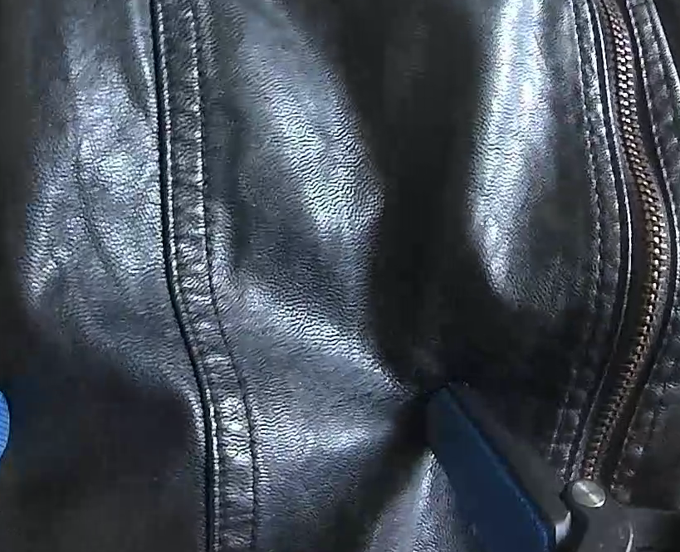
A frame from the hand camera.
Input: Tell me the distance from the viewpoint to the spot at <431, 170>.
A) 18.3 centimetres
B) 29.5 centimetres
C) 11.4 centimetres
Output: C
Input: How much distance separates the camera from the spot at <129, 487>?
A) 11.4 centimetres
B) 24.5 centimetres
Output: A
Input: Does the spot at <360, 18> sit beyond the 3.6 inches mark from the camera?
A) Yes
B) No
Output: A
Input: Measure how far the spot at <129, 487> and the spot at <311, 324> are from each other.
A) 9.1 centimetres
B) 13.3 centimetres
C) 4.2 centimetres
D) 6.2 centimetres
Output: D
